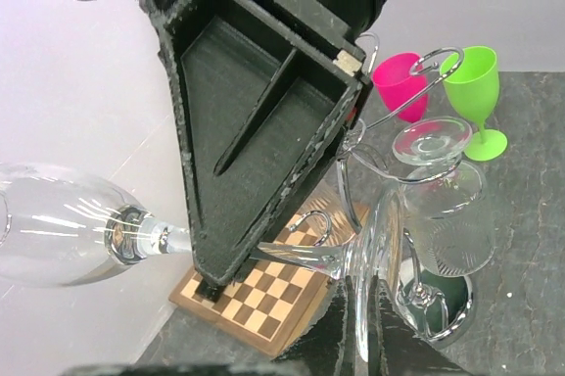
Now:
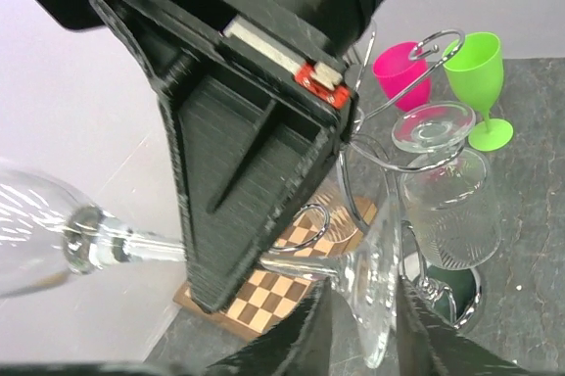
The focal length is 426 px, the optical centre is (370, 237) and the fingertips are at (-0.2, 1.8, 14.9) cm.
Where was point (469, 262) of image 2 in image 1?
[464, 270]
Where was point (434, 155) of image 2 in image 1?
[432, 167]
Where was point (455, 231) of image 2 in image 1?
[452, 240]
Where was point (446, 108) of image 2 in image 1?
[444, 123]
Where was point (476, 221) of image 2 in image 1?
[471, 231]
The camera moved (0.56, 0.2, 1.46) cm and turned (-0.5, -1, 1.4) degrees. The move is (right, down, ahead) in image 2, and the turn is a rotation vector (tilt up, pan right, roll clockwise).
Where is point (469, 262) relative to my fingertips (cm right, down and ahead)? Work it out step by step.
Match in image 1: (464, 270)
Lens distortion: small
With the camera's turn undone = (464, 270) rotated by (0.5, 1, -1.4) degrees = (473, 264)
Parallax in x = 473 - 469 = 4 px, too small to triangulate
Estimated depth ≈ 33.4 cm
Right of the camera = (x - centre x) * depth / focal length = (469 - 370) * 33.4 / 426 = 7.8 cm
Down from the camera = (y - centre y) * depth / focal length = (262 - 237) * 33.4 / 426 = 2.0 cm
From the fingertips = (right, down, depth) - fingertips = (7.8, 2.0, 33.4) - (-0.2, 1.8, 14.9) = (8.0, 0.2, 18.5) cm
Between the fingers? no
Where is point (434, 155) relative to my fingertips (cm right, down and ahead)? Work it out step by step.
Match in image 1: (432, 167)
Lens distortion: small
With the camera's turn undone = (432, 167) rotated by (0.5, 1, -1.4) degrees = (438, 161)
Parallax in y = 161 - 155 = 6 px, too small to triangulate
Estimated depth ≈ 26.6 cm
Right of the camera = (x - centre x) * depth / focal length = (434 - 370) * 26.6 / 426 = 4.0 cm
Down from the camera = (y - centre y) * depth / focal length = (155 - 237) * 26.6 / 426 = -5.1 cm
From the fingertips = (right, down, depth) - fingertips = (4.0, -5.1, 26.6) - (-0.2, 1.8, 14.9) = (4.2, -6.9, 11.7) cm
Between the fingers? no
